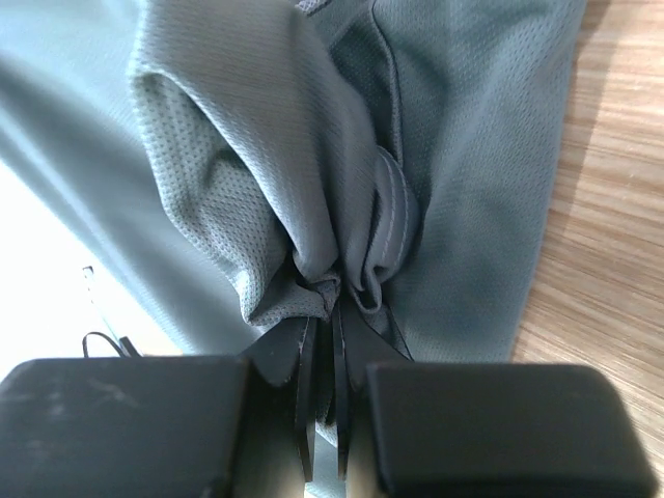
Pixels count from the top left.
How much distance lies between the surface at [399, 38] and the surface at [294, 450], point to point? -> 10.0 cm
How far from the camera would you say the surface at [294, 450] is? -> 7.2 cm
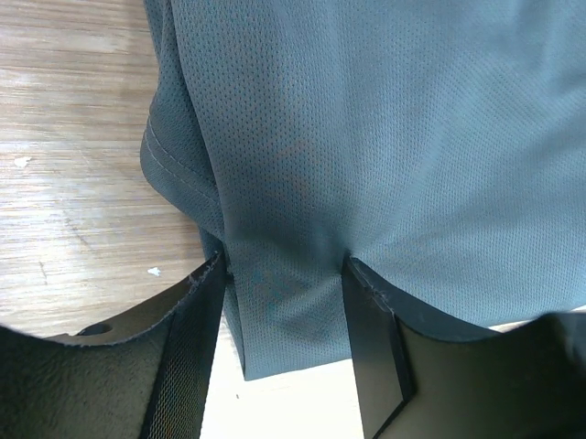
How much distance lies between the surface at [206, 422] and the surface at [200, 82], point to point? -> 15.7 cm
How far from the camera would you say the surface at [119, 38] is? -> 11.9 cm
